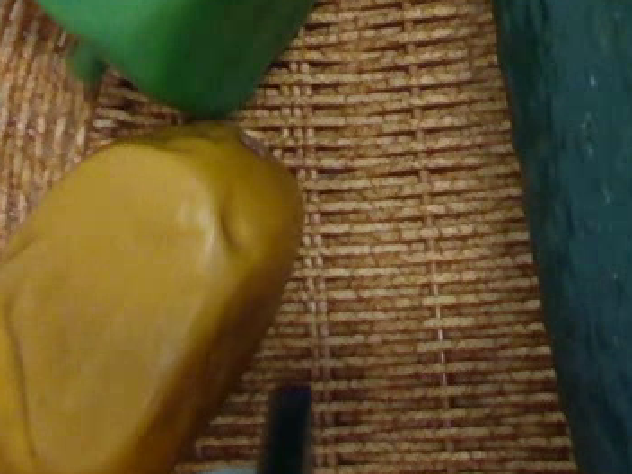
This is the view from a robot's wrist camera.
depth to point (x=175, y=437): 22.2cm
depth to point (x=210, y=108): 23.5cm
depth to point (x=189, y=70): 21.7cm
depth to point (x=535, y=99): 20.2cm
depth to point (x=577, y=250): 19.1cm
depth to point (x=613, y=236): 18.7cm
